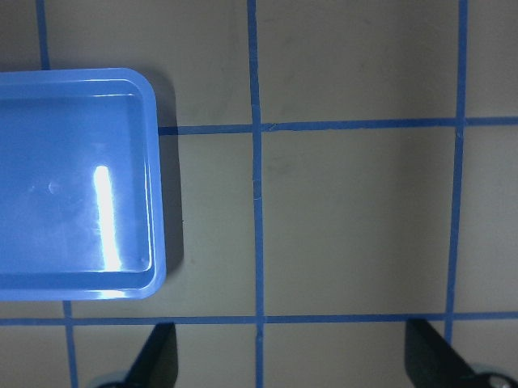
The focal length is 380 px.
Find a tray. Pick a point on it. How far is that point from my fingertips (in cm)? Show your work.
Where the fingertips would meet: pixel (288, 329), depth: about 16.0 cm
Tray: pixel (82, 222), depth: about 46.4 cm
Forward = object depth - fingertip depth = 46.4 - 16.0 = 30.4 cm
Right of the fingertips: about -23.2 cm
Down from the fingertips: about -2.2 cm
Distance = sqrt(forward^2 + right^2 + down^2) = sqrt(30.4^2 + (-23.2)^2 + (-2.2)^2) = 38.3 cm
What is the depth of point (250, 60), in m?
0.43
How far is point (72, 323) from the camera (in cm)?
48.5
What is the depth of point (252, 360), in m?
0.49
